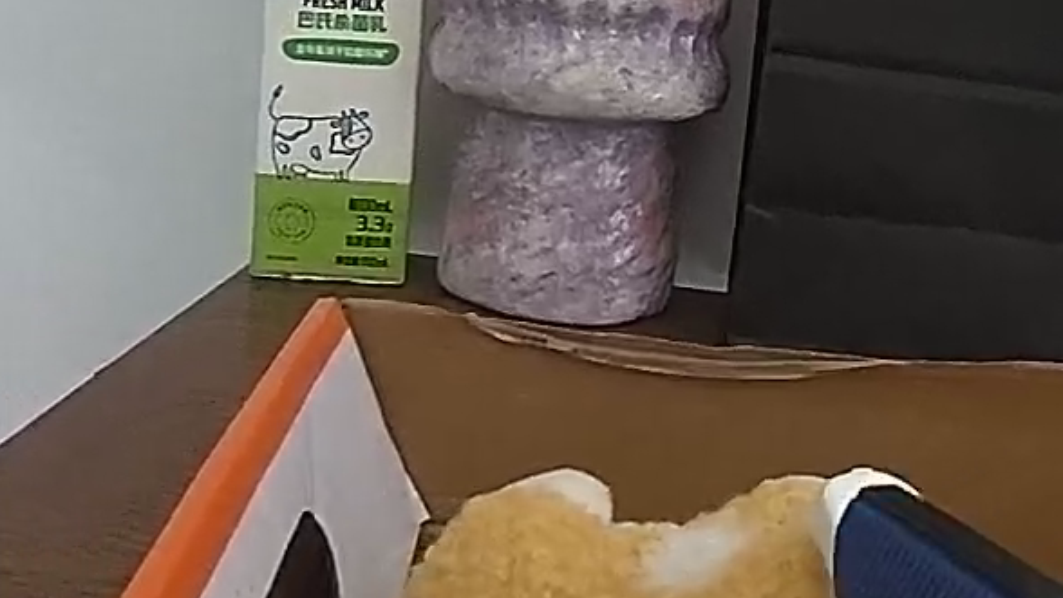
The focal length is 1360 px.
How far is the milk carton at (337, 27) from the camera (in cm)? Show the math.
Real span ~ 6.9 cm
Opposite edges: (266, 23), (420, 32)
Apparent span = sqrt((420 - 266)**2 + (32 - 23)**2) = 154 px
Depth = focal length * real span / apparent span = 1360 * 6.9 / 154 = 60.9 cm
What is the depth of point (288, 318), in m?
0.576
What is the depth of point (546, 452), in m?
0.362
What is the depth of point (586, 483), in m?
0.262
